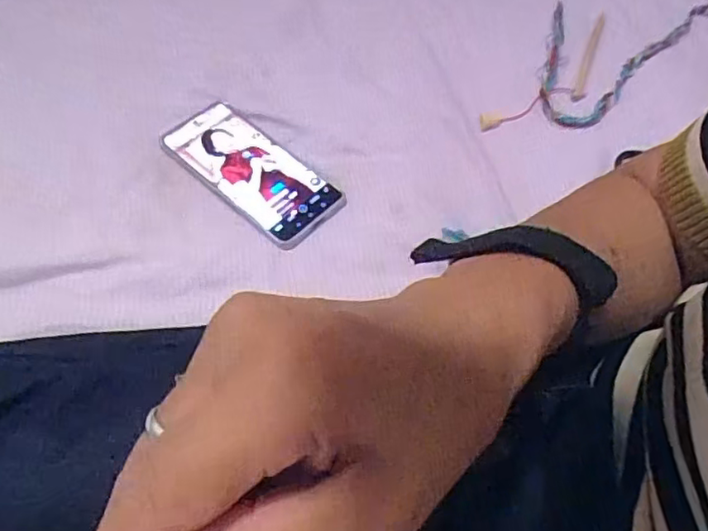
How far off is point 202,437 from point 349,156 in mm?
453

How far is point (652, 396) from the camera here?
0.880 feet

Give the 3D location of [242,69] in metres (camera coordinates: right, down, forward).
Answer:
(-0.114, -0.201, 0.628)

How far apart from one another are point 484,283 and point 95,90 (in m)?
0.481

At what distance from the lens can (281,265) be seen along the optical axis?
501 millimetres

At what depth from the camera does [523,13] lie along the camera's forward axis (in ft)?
2.699

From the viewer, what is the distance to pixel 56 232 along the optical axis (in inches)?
19.29

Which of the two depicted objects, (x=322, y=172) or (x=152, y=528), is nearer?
(x=152, y=528)

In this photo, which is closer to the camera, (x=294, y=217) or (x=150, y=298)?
(x=150, y=298)

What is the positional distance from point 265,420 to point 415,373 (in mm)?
40

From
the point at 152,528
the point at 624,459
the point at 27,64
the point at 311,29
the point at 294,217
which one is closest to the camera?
the point at 152,528

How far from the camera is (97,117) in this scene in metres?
0.552

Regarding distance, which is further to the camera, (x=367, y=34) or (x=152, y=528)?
(x=367, y=34)

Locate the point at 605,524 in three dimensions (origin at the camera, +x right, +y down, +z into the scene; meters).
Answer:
(0.113, 0.116, 0.276)

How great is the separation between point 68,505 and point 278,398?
24.5 centimetres

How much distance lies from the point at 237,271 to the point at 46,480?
8.36 inches

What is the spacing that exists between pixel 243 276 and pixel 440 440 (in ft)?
1.170

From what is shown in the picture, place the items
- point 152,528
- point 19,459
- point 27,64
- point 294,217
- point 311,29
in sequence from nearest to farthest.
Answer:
point 152,528 → point 19,459 → point 294,217 → point 27,64 → point 311,29

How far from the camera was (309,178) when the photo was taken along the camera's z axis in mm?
543

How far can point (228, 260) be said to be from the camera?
0.494 metres

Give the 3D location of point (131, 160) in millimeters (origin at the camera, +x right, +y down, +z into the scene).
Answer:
(-196, -92, 542)

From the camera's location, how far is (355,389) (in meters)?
0.138

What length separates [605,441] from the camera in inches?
11.43
